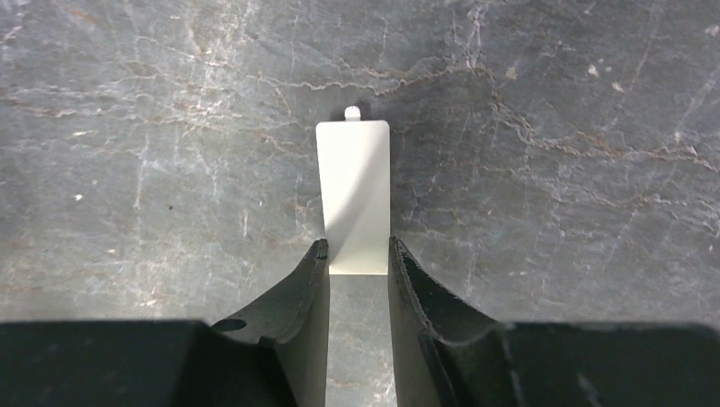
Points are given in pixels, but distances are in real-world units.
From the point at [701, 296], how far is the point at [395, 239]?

around 13.8 centimeters

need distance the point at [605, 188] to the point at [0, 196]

around 23.2 centimeters

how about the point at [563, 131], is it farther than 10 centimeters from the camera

yes

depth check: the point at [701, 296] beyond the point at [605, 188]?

yes

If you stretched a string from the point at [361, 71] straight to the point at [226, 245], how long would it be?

around 8.9 centimeters

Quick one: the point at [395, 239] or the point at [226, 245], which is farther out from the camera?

the point at [226, 245]

